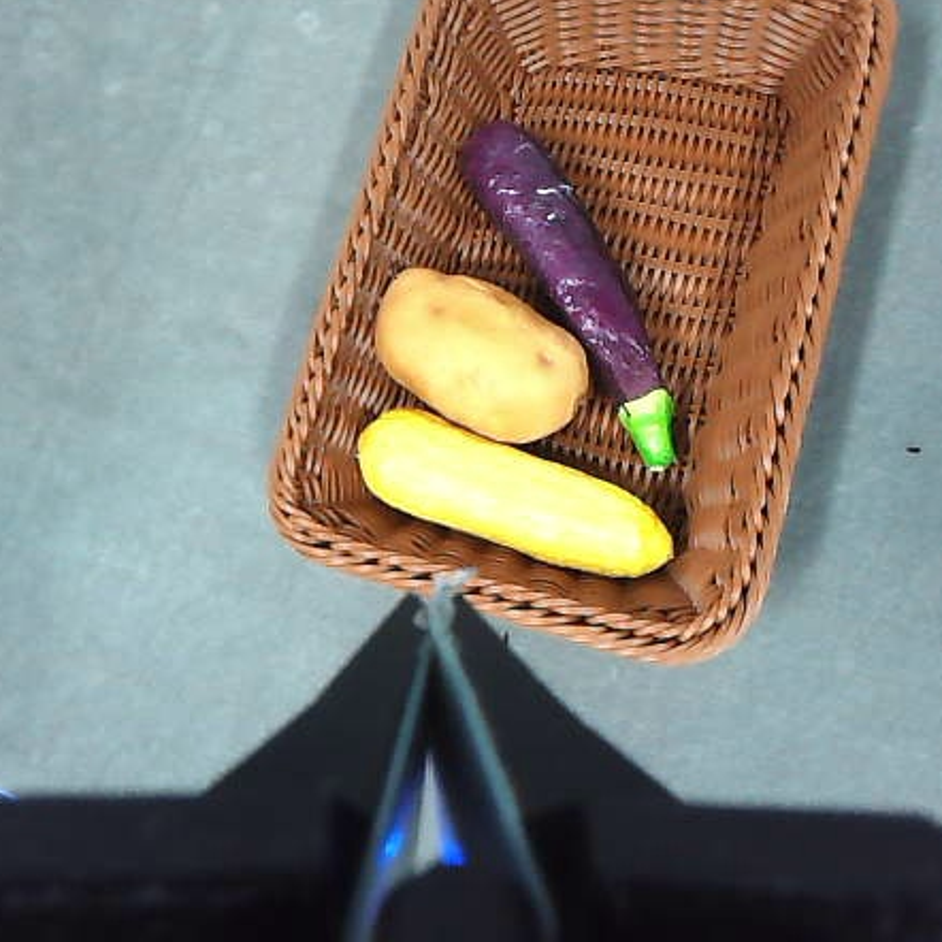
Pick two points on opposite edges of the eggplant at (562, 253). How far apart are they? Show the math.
Physical size ≈ 15.5 cm
Opposite edges: (484, 126), (674, 434)
Size in pixels = √((674 − 484)² + (434 − 126)²) = 362 px
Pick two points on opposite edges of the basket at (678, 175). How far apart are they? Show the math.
Physical size ≈ 19.1 cm
Opposite edges: (355, 215), (828, 327)
Size in pixels = √((828 − 355)² + (327 − 215)²) = 486 px
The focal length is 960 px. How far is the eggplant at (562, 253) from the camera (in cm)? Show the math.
Distance = focal length × physical size / size in pixels = 960 × 15.5 / 362 = 41.1 cm
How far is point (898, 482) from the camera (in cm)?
39.7
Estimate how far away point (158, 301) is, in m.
0.482
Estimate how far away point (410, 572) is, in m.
0.358
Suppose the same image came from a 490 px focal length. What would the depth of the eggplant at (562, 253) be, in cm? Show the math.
Distance = focal length × physical size / size in pixels = 490 × 15.5 / 362 = 21.0 cm
